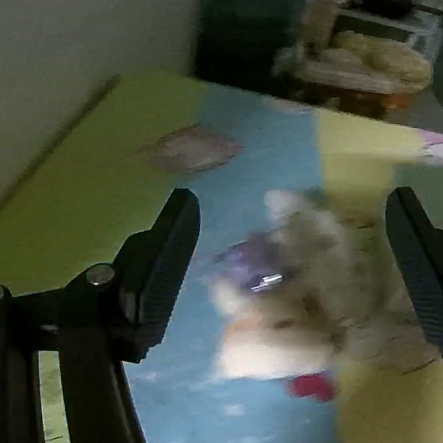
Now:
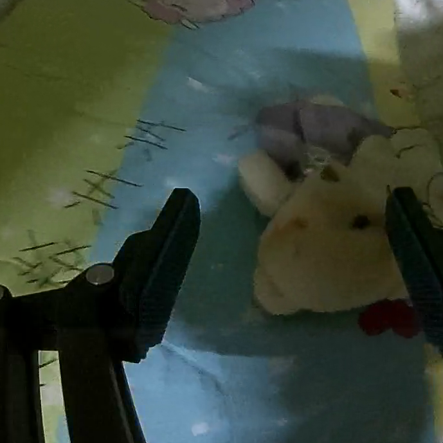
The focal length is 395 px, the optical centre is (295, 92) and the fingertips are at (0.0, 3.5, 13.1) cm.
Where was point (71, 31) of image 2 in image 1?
[92, 181]
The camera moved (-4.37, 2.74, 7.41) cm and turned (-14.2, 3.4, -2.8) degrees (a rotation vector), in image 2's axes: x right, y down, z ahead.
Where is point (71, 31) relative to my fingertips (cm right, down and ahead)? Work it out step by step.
In image 1: (92, 181)
Lens distortion: too large to triangulate
Estimated depth ~ 20.5 cm
Right of the camera ~ -13.3 cm
Down from the camera ~ -3.6 cm
From the fingertips = (right, down, depth) - fingertips = (-13.3, -3.6, 20.5) - (0.0, 3.5, 13.1) = (-13.3, -7.1, 7.4) cm
Between the fingers? no
